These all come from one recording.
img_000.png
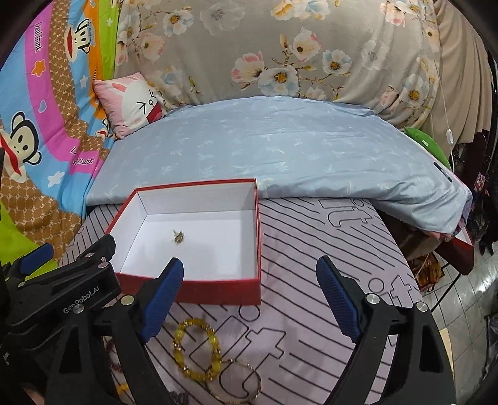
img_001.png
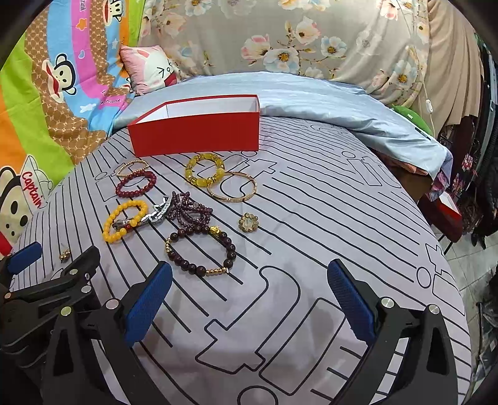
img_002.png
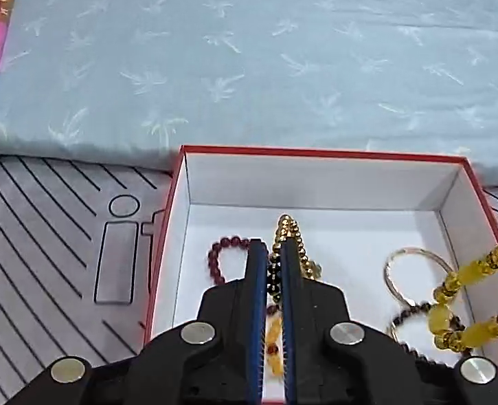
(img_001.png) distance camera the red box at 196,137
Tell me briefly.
Depth: 0.286 m.
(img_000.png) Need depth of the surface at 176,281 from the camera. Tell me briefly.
The depth is 0.102 m.
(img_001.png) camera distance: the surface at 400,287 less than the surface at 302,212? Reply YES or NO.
YES
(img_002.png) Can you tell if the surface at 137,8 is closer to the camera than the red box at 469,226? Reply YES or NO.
NO
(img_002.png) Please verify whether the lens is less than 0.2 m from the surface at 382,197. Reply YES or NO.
NO
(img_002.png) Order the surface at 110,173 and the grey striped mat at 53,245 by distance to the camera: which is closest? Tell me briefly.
The grey striped mat at 53,245 is nearer.
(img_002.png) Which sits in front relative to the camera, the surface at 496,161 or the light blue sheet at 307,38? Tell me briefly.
It's the surface at 496,161.
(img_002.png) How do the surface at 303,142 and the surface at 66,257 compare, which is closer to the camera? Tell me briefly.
The surface at 66,257, by the look of it.
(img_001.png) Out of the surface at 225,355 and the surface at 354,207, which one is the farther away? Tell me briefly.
Looks like the surface at 354,207.
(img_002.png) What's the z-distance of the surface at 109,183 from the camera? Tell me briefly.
0.360 m from the camera.
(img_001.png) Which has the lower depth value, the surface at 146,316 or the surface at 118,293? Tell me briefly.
Looks like the surface at 146,316.
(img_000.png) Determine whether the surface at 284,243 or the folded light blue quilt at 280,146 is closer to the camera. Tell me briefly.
The surface at 284,243 is nearer the lens.
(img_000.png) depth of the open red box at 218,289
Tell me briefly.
Roughly 0.185 m from the viewpoint.
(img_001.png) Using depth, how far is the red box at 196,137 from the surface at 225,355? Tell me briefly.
0.290 m
